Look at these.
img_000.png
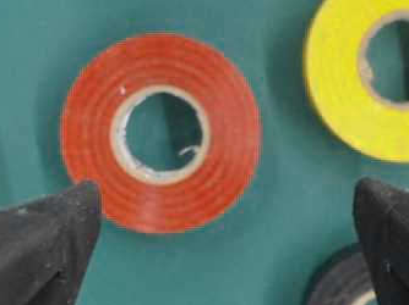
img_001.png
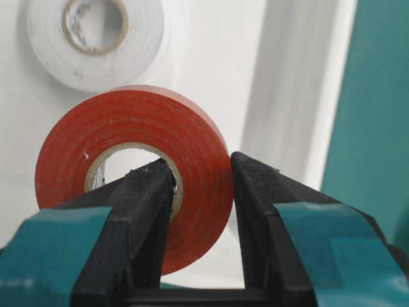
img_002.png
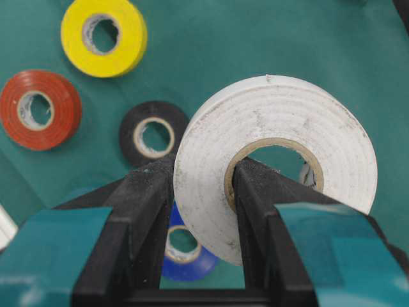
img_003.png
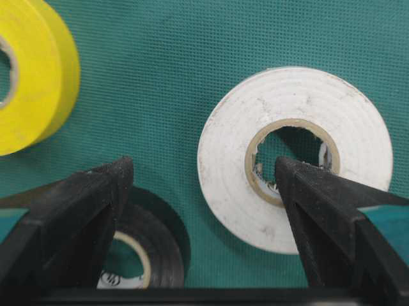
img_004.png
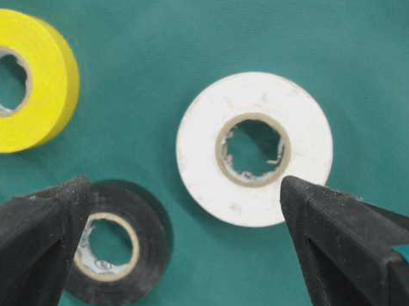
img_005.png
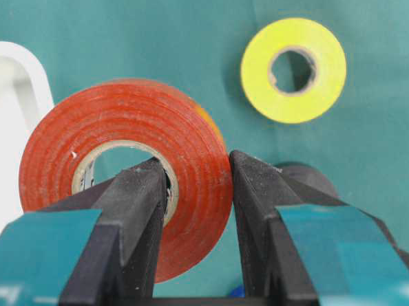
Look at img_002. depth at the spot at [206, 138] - 13.9cm
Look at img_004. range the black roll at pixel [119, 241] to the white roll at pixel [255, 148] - 9.1cm
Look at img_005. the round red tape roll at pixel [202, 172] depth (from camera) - 14.1cm
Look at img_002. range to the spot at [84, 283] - 7.0cm
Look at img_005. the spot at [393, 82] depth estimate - 33.3cm
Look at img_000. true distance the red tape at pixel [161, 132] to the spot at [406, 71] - 9.8cm
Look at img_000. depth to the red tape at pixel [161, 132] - 30.6cm
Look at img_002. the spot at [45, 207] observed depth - 41.5cm
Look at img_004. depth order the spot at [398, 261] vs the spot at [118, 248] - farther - The spot at [118, 248]
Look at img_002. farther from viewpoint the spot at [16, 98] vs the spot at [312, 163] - The spot at [16, 98]
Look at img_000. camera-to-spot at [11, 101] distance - 30.8cm
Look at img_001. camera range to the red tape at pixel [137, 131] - 13.0cm
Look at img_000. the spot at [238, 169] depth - 28.8cm
